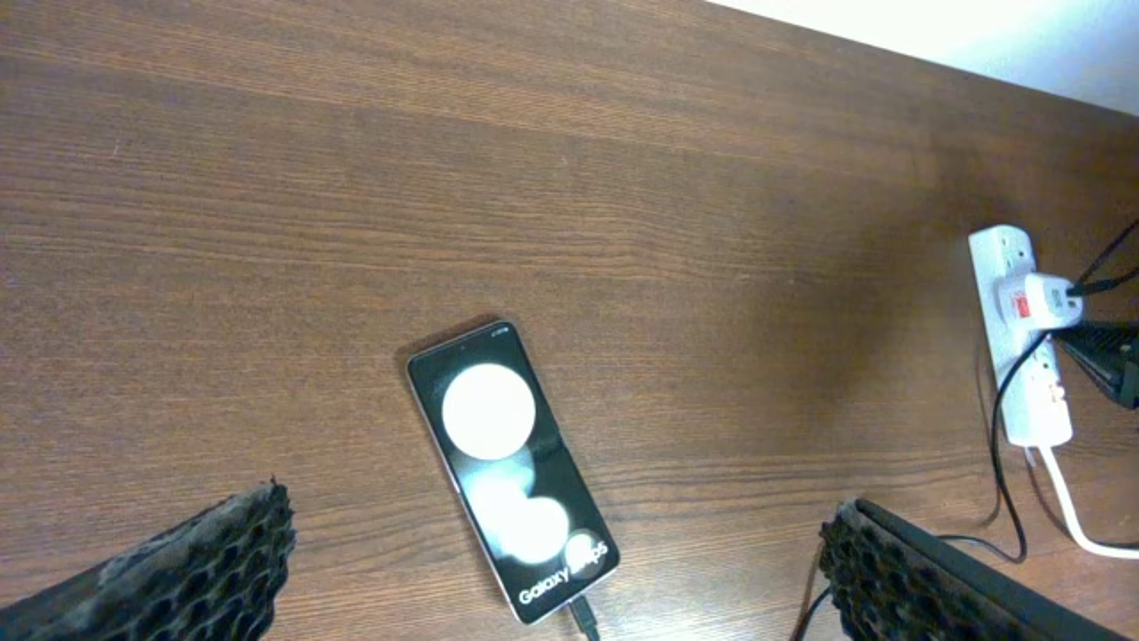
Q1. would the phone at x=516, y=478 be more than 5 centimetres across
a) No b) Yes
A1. b) Yes

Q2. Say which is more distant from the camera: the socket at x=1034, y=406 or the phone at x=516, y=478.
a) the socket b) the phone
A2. a) the socket

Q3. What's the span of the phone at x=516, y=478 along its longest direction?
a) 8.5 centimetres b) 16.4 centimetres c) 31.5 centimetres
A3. b) 16.4 centimetres

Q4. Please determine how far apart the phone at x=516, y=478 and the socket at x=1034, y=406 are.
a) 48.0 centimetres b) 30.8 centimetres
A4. a) 48.0 centimetres

